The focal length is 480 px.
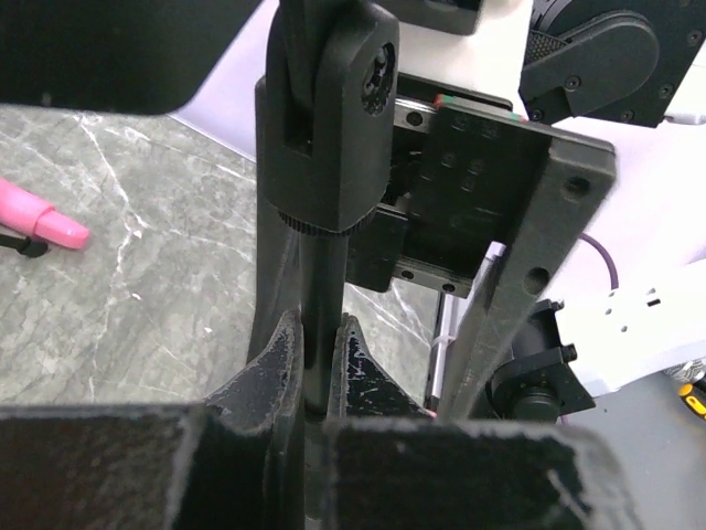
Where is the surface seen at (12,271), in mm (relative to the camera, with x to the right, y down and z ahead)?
(-271, 5, 372)

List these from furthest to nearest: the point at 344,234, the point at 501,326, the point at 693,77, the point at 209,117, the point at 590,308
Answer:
the point at 209,117, the point at 590,308, the point at 693,77, the point at 501,326, the point at 344,234

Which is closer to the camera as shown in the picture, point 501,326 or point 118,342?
point 501,326

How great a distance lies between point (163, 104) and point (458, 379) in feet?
0.47

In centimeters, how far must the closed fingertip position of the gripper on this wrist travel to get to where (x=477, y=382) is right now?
5.7

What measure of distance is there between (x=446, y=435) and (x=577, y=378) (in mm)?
355

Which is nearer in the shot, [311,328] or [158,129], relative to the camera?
[311,328]

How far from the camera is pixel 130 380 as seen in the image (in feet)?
1.17

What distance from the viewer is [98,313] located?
381 millimetres

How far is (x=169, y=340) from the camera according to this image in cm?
39.2

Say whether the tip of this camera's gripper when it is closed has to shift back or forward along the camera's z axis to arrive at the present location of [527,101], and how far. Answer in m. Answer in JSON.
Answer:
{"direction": "forward", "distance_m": 0.062}

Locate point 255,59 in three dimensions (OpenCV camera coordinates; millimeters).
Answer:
(-121, -254, 587)

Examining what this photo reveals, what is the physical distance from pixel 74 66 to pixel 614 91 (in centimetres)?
21.4

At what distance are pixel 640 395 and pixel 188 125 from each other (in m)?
0.69

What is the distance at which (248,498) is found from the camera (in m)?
0.05

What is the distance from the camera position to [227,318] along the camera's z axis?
432mm

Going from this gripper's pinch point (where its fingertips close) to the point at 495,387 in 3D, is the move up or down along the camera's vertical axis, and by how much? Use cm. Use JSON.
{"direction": "down", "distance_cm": 7.6}

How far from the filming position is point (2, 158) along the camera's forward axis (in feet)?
1.45

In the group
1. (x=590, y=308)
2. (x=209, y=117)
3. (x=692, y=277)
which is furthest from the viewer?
(x=209, y=117)

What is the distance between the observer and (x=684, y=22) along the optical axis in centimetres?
19.0

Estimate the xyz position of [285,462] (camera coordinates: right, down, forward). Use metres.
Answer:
(-0.008, 0.023, 0.056)

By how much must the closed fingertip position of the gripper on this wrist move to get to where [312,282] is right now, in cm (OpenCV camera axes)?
(-0.2, -1.4, -3.7)

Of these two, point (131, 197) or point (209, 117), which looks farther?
point (209, 117)

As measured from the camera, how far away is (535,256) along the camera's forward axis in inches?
6.26

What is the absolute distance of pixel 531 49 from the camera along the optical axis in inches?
8.04

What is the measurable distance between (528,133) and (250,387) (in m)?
0.12

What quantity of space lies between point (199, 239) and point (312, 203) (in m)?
0.41
